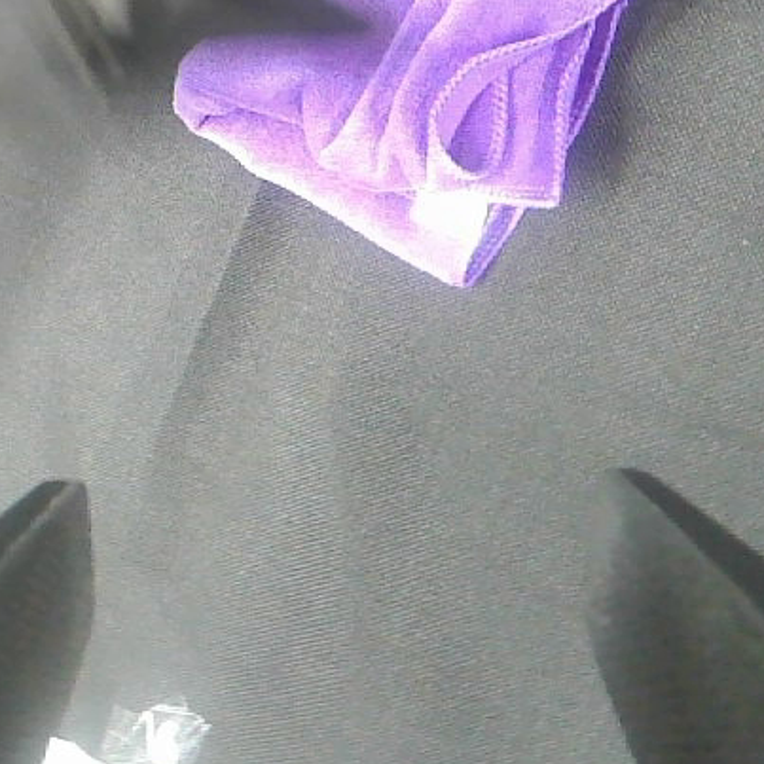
1. How much reach is still needed along the approach axis to get level with the towel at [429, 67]?
Options: 20.7 centimeters | 10.8 centimeters
20.7 centimeters
2. Does the extended centerline of the gripper come within 2.2 centimeters of the towel?
Options: Yes | No
No
